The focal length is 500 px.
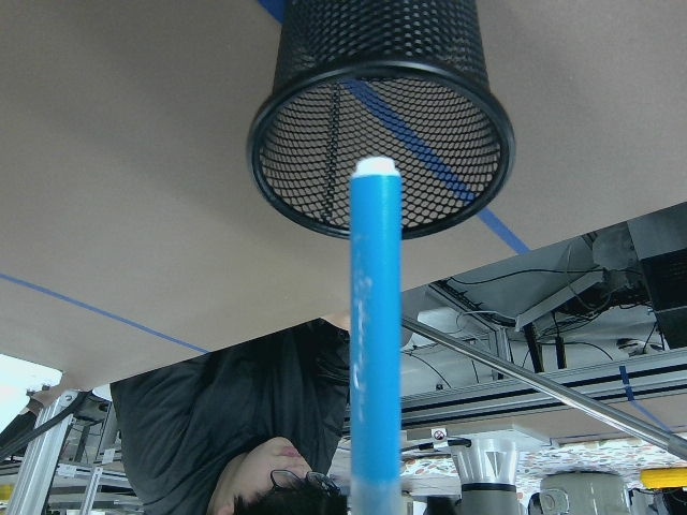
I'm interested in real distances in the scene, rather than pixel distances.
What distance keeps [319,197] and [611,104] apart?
0.167 meters

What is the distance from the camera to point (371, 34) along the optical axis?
0.489 feet

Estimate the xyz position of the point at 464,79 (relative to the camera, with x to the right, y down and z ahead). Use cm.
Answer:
(3.5, -5.1, 14.3)

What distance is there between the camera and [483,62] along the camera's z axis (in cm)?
16.8

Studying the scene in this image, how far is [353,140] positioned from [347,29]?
0.257 feet

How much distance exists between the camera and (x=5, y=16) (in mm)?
232

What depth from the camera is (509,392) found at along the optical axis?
3.206 ft

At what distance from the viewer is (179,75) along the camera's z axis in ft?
0.842

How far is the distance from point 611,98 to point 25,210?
39.9 centimetres

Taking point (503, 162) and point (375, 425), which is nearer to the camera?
point (375, 425)

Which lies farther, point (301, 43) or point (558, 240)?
point (558, 240)

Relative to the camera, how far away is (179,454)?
0.834 meters

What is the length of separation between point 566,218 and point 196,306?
0.358m

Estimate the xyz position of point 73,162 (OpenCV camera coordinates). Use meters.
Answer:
(-0.176, -0.061, 0.321)

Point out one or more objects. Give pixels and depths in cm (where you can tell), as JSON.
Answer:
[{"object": "black mesh cup", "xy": [322, 42]}, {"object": "blue pen", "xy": [375, 343], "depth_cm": 12.5}]

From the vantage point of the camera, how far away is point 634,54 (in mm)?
233

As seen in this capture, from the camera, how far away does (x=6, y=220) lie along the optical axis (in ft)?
1.266

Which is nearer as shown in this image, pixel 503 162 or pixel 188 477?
pixel 503 162
